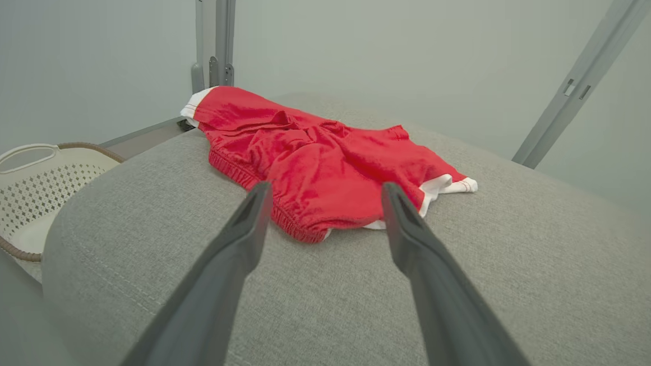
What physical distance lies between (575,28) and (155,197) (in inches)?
33.27

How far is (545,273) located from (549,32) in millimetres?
614

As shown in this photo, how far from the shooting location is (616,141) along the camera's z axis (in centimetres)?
66.1

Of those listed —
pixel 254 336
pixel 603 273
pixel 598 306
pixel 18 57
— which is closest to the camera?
pixel 254 336

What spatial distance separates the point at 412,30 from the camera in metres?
0.670

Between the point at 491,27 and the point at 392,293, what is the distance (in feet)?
2.256

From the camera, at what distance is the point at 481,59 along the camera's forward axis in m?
0.660

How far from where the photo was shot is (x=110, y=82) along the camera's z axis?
60.6cm

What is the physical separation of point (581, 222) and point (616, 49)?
525 millimetres

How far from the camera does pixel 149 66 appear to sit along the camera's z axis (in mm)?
674

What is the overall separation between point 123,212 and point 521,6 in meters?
0.811

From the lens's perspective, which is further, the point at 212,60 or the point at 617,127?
the point at 212,60

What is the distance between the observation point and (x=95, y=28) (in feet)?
1.729

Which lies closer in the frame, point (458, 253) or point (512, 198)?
point (458, 253)

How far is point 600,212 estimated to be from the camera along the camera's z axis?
365mm

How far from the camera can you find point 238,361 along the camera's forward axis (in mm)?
164

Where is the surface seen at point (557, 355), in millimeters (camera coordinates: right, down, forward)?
(169, 126, 196)

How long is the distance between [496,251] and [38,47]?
79.1 cm

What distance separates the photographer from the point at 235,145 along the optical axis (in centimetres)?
27.2

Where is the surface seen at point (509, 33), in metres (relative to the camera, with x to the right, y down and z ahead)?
(0.422, -0.343, 0.615)

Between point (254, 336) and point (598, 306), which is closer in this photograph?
point (254, 336)

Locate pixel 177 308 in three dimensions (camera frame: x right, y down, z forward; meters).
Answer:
(-0.034, 0.029, 0.061)

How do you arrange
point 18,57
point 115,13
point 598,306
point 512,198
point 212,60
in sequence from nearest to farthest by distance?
point 598,306, point 512,198, point 18,57, point 115,13, point 212,60
